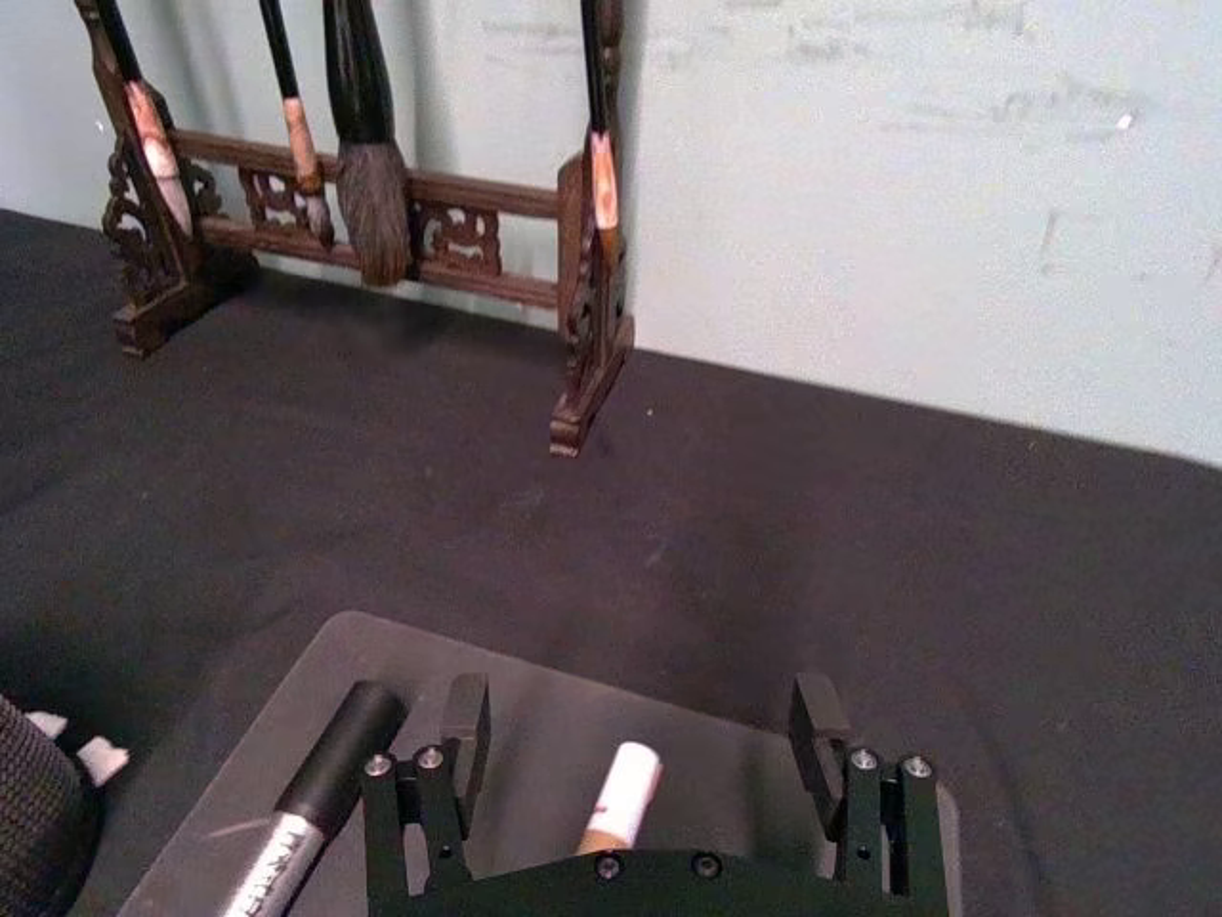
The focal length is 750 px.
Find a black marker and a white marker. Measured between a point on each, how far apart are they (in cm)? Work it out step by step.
Black marker: at (316, 812), depth ≈ 21.8 cm
White marker: at (615, 799), depth ≈ 22.2 cm
Gap in the image plane ≈ 8.8 cm
Depth gap = 22.2 - 21.8 = 0.4 cm
Total distance = sqrt(gap in the image plane^2 + depth gap^2) = sqrt(8.8^2 + 0.4^2) = 8.8 cm
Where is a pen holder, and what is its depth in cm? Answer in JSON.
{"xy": [29, 805], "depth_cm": 20.0}
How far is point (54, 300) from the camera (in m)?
0.45
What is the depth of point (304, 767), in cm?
22.7
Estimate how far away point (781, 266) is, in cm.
36.7
